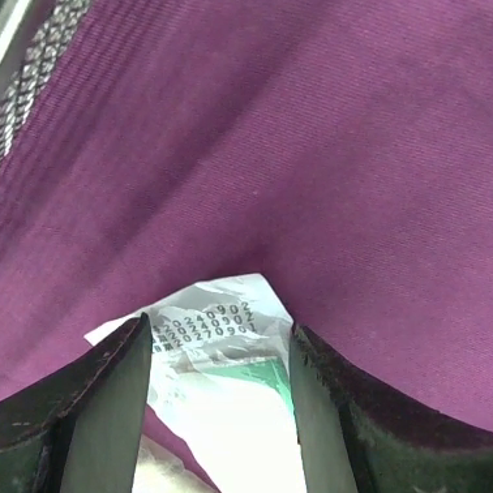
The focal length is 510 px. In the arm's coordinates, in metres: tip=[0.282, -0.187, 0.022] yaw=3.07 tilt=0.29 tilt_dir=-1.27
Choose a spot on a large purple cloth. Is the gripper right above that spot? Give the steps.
Large purple cloth: at (399, 133)
Going straight down, the gripper lands at: (217, 330)
Error right in the picture ≈ 0.041 m
Error up in the picture ≈ 0.061 m
Picture right, in the arm's axes = (cos(yaw), sin(yaw)) = (cos(3.07), sin(3.07)) = (-0.997, 0.072)
Picture up, in the arm's axes = (-sin(yaw), cos(yaw)) = (-0.072, -0.997)
Move = error right × picture right + error up × picture up = 0.041 × (-0.997, 0.072) + 0.061 × (-0.072, -0.997) = (-0.045, -0.058) m
New position = tip + move = (0.282, -0.187) + (-0.045, -0.058) = (0.237, -0.245) m
Distance to move = √((-0.045)² + (-0.058)²) = 0.073 m
Lined up (within 0.02 m)? 0.073 ≥ 0.02, so no
